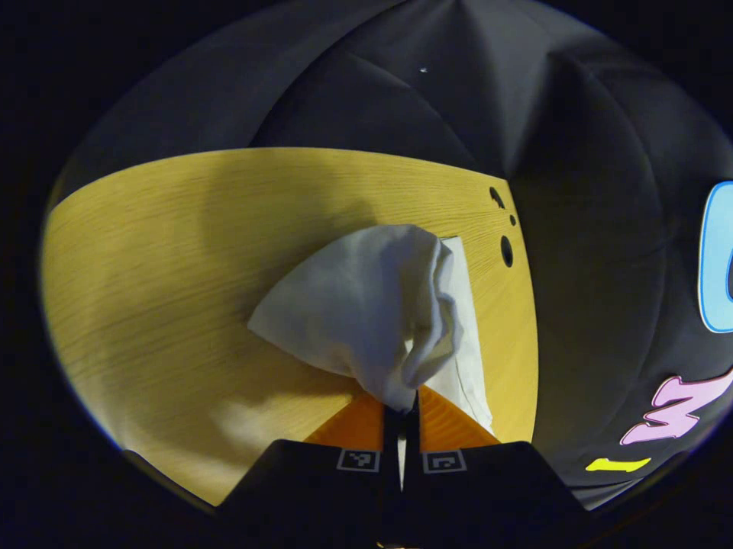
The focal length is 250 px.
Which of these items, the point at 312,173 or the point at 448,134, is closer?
the point at 312,173

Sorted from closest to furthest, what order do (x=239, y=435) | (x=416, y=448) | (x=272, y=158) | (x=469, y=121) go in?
(x=416, y=448)
(x=239, y=435)
(x=272, y=158)
(x=469, y=121)

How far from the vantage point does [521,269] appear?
40.6 cm

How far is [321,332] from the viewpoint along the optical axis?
0.364ft

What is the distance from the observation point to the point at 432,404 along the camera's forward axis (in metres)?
0.097

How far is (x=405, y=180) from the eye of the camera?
201 millimetres

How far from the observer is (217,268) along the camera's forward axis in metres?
0.101

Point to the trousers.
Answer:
(369, 305)

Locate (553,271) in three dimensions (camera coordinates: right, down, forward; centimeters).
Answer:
(37.4, -1.0, 38.9)

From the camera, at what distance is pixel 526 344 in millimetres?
387

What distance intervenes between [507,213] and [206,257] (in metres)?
0.472

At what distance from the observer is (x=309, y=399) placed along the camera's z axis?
11.7 centimetres

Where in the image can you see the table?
(147, 266)

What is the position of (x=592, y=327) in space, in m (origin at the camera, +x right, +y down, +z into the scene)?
(0.431, 0.118, 0.309)

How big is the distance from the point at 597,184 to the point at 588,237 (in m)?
0.113

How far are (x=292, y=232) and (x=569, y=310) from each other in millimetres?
513

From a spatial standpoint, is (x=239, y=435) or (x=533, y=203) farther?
(x=533, y=203)

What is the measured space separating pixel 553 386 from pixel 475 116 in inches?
29.36

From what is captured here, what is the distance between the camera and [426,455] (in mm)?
54
